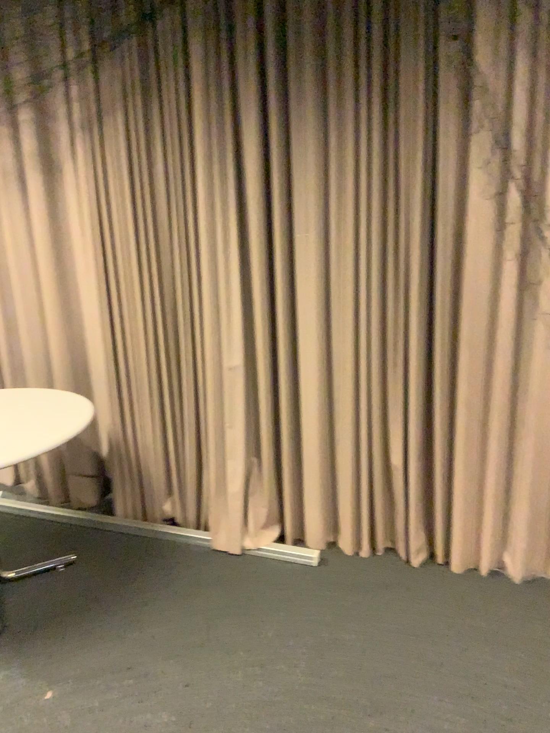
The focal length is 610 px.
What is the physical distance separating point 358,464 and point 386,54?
1619 mm

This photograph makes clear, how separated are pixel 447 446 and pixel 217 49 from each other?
1.81m

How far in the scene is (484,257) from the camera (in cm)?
219

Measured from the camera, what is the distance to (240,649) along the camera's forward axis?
2.12 metres

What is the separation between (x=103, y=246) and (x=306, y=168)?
98cm

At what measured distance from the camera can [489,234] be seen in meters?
2.17

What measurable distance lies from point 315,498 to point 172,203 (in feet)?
4.65

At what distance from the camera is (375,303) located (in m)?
2.43

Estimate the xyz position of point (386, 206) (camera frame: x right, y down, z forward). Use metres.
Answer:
(0.43, -0.58, 2.31)

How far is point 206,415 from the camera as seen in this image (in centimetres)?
266

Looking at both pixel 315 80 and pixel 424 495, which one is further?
pixel 424 495

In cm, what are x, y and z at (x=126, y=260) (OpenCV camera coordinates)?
(-65, -43, 267)

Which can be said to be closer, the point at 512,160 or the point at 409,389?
the point at 512,160

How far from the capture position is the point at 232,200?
8.00 feet

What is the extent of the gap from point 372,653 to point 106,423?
1.61 m

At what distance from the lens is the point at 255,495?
275cm

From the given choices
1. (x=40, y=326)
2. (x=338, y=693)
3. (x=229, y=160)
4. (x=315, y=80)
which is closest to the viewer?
(x=338, y=693)

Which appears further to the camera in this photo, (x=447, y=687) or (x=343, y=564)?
(x=343, y=564)

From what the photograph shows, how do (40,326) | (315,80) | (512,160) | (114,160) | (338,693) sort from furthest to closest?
(40,326)
(114,160)
(315,80)
(512,160)
(338,693)

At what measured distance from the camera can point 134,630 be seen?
2248 millimetres

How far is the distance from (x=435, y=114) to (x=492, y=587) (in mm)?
1805

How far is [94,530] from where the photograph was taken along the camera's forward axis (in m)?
2.94

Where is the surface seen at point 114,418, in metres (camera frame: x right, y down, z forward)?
(-0.76, 0.29, 2.91)
